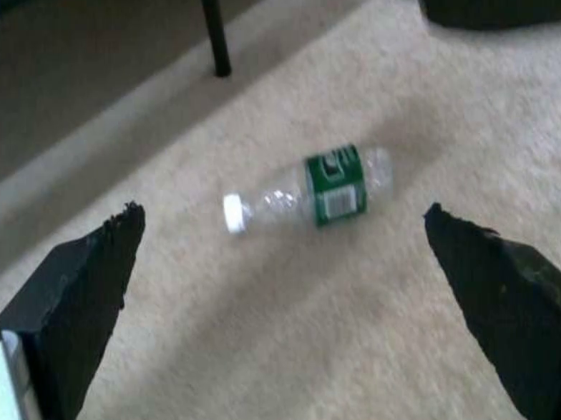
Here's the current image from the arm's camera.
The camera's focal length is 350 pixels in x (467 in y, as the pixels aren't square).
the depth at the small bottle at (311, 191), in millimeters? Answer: About 365 millimeters
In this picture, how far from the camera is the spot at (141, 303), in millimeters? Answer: About 370 millimeters
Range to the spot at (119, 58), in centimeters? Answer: About 63.7 centimeters
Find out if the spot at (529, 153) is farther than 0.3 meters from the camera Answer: Yes
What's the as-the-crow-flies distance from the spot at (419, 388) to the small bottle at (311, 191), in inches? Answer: About 6.7 inches
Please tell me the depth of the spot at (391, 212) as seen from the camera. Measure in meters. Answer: About 0.403 meters
